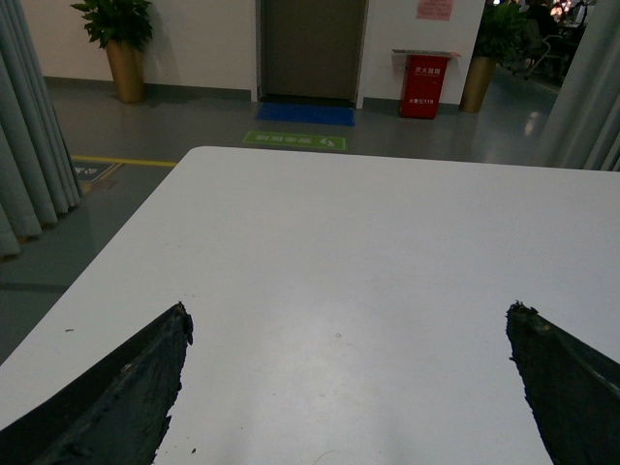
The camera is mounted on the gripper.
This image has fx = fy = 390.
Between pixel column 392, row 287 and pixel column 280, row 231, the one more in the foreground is pixel column 392, row 287.
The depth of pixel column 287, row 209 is 21 inches.
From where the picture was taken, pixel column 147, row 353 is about 3 inches away.
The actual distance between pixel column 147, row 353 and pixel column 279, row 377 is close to 9 inches.
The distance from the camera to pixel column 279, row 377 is 11 inches.
